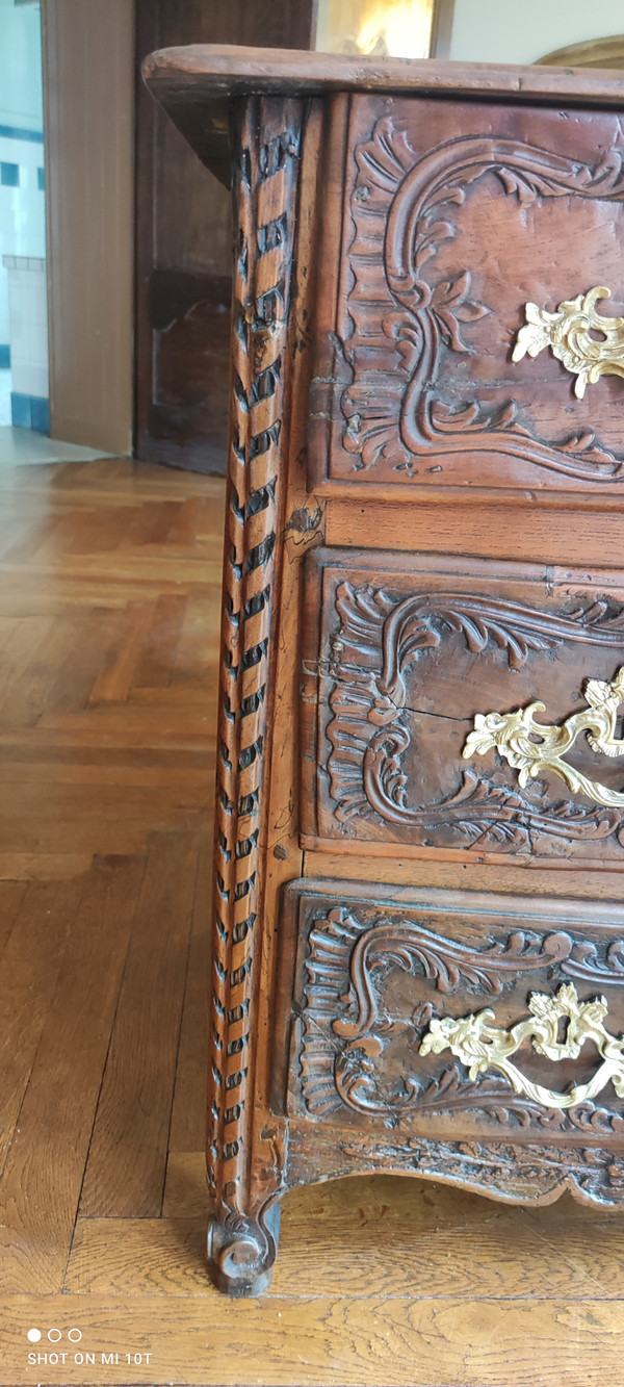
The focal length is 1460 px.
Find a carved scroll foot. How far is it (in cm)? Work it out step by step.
Position in the image: (243, 1252)
Opposite edges: (228, 1294), (273, 1204)
Apparent span = sqrt((273 - 228)^2 + (1294 - 1204)^2) = 101 px
Physical span: about 7.5 cm
Distance from the camera = focal length * physical span / apparent span = 1460 * 7.5 / 101 = 108.4 cm
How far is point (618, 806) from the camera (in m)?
0.962
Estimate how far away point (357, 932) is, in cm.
100.3
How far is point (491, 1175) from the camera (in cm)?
106.6
